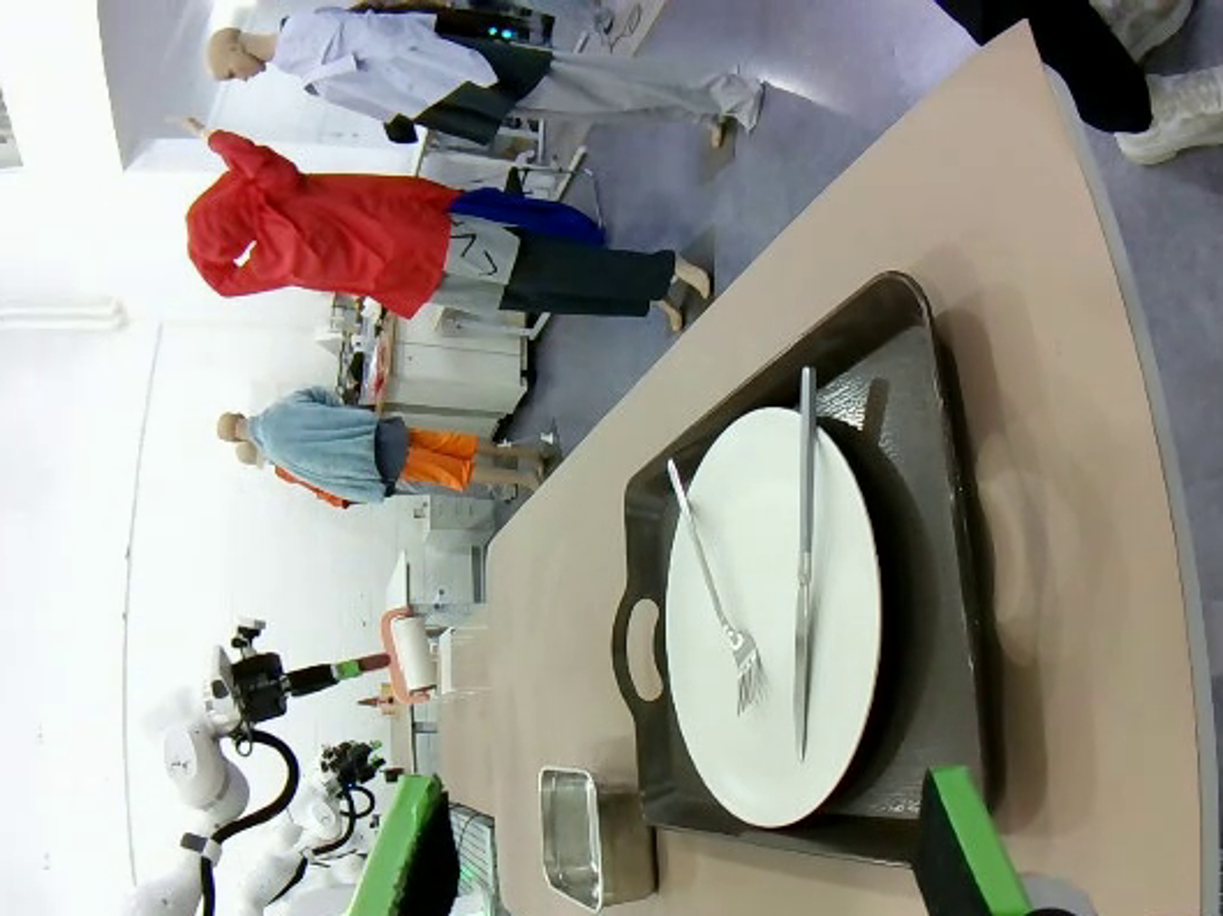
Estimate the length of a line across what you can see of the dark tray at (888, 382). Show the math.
Actual size: about 29.0 cm
Opposite edges: (780, 355), (815, 851)
Size in the image = sqrt((815 - 780)^2 + (851 - 355)^2) = 497 px
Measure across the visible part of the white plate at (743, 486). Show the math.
Actual size: about 25.5 cm
Opposite edges: (772, 410), (772, 826)
Size in the image = 826 - 410 = 416 px
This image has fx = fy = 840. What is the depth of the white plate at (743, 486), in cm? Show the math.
Depth = focal length * actual size / size in the image = 840 * 25.5 / 416 = 51.5 cm
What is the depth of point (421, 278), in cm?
211.1
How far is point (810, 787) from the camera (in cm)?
46.1
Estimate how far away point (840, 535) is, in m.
0.453
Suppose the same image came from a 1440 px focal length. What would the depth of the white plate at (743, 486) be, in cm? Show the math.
Depth = focal length * actual size / size in the image = 1440 * 25.5 / 416 = 88.3 cm
